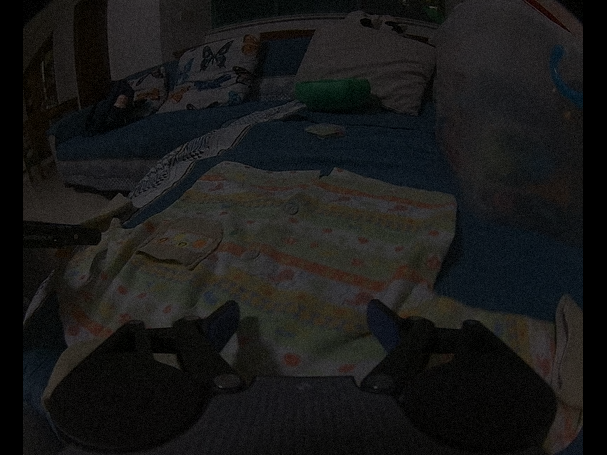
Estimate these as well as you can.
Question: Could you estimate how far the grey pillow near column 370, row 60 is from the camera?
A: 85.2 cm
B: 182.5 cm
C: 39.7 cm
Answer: A

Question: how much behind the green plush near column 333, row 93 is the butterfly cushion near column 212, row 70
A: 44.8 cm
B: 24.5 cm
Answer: A

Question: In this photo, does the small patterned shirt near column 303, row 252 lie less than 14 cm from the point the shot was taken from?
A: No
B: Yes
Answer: A

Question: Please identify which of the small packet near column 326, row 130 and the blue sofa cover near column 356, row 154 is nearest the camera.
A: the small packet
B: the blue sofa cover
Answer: B

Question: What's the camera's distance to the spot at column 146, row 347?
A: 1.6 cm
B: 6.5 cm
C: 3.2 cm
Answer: B

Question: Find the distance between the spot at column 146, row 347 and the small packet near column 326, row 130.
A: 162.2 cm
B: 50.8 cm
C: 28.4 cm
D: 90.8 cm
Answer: B

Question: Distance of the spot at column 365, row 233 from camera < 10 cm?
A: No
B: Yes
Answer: A

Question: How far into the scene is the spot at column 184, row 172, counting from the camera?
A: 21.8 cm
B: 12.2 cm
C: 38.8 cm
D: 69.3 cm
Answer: C

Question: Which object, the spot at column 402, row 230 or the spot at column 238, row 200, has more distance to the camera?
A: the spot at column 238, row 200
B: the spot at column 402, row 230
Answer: A

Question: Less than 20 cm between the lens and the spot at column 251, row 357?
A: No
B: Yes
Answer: B

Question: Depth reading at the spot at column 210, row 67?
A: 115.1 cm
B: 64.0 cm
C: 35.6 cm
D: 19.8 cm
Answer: A

